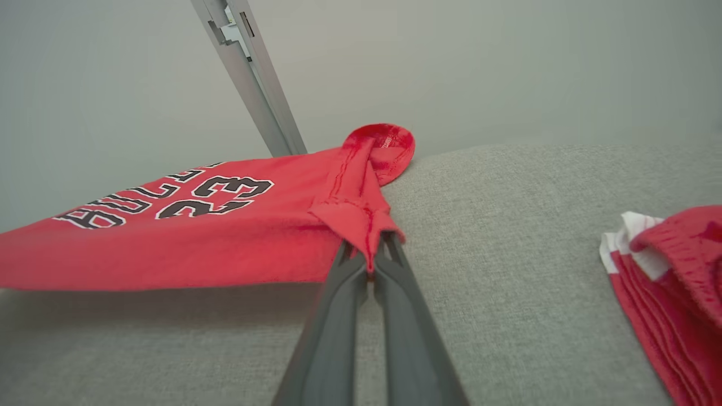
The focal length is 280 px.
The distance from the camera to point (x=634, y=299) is 14 cm.
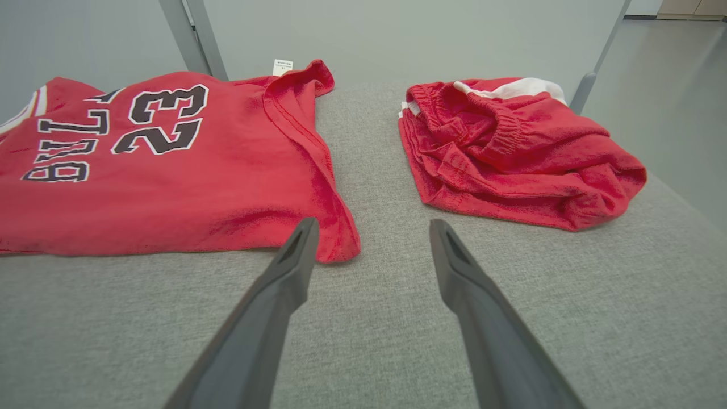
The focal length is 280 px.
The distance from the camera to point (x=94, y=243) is 17 cm.
